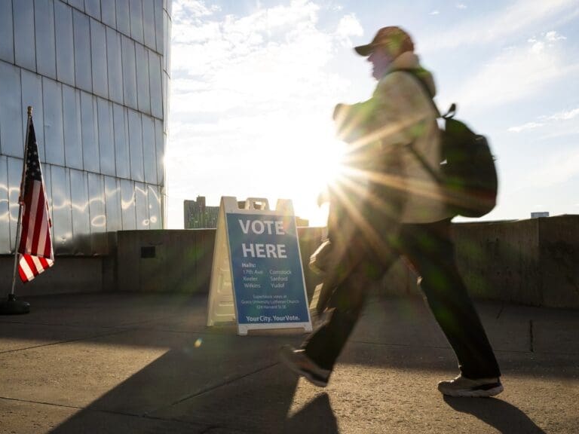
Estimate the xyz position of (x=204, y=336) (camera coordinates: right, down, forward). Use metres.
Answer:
(-0.81, 1.14, 6.10)

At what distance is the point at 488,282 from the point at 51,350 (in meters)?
6.82

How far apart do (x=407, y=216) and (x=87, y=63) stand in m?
13.0

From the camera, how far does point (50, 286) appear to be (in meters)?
13.2

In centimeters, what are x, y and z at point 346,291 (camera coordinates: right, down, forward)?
(30, 39, 337)

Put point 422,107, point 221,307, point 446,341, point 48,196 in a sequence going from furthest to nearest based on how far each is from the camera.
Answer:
point 48,196
point 221,307
point 446,341
point 422,107

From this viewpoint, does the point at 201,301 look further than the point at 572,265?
Yes

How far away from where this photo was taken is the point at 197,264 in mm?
12859

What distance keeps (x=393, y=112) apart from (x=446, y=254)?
0.81 metres

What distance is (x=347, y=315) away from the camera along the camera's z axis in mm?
3379

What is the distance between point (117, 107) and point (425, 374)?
1322 centimetres

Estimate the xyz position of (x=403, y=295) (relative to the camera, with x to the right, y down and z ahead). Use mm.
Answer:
(1901, 1311, 10617)

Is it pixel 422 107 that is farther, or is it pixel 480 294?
pixel 480 294

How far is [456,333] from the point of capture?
3.43 m

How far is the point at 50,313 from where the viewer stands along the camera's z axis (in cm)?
877

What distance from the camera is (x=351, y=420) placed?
10.1 feet

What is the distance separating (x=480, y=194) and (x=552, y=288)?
6.16 meters

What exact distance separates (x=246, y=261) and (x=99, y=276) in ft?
30.0

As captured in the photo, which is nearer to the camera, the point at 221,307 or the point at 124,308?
the point at 221,307

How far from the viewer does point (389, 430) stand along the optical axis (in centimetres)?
290

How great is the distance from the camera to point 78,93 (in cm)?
1435

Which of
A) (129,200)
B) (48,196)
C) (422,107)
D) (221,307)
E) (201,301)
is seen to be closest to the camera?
(422,107)

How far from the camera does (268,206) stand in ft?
22.8
